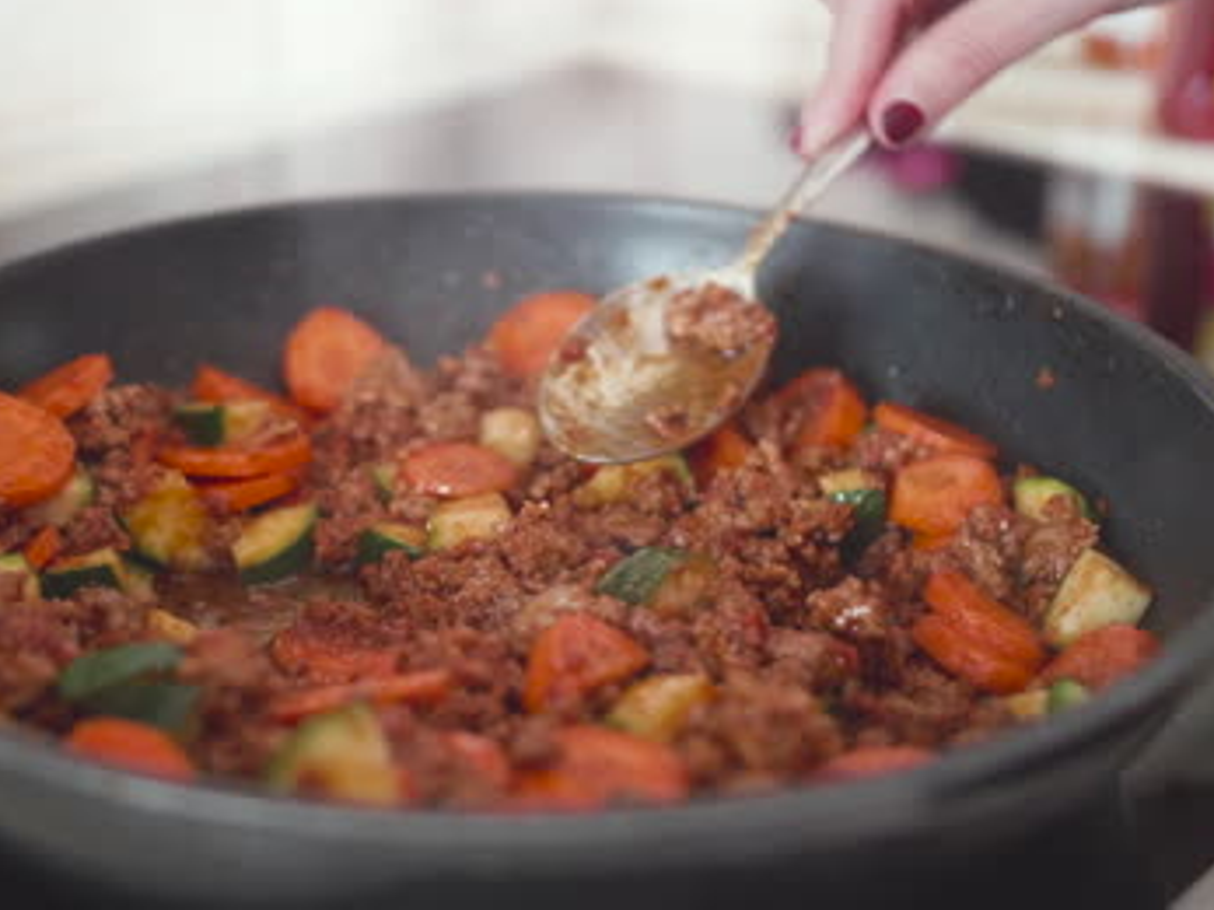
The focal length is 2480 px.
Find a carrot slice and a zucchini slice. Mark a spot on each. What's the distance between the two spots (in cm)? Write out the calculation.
Carrot slice: at (362, 691), depth: about 47.4 cm
Zucchini slice: at (337, 757), depth: about 42.6 cm
Offset across the image: about 0.7 cm
Depth offset = 47.4 - 42.6 = 4.8 cm
Straight-line distance = sqrt(offset across the image^2 + depth offset^2) = sqrt(0.7^2 + 4.8^2) = 4.9 cm
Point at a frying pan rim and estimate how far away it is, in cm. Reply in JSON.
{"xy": [498, 834], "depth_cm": 37.8}
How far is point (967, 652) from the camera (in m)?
0.526
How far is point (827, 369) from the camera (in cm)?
64.4
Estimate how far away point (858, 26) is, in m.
0.584
